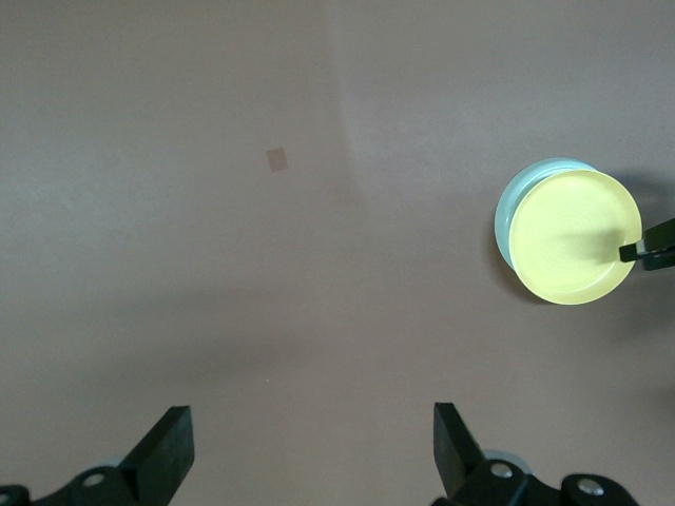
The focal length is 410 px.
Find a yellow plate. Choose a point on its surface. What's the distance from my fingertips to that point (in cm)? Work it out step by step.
Where the fingertips would meet: at (315, 412), depth ≈ 16.4 cm
Yellow plate: at (573, 221), depth ≈ 56.3 cm
Ahead = object depth − fingertip depth = 56.3 − 16.4 = 39.9 cm
Right of the fingertips ≈ 33.2 cm
Down from the fingertips ≈ -11.2 cm
Total distance = √(ahead² + right² + down²) = √(39.9² + 33.2² + (-11.2)²) = 53.1 cm
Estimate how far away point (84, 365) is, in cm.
59.1
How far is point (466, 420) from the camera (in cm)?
61.5
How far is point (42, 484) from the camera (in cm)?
61.1
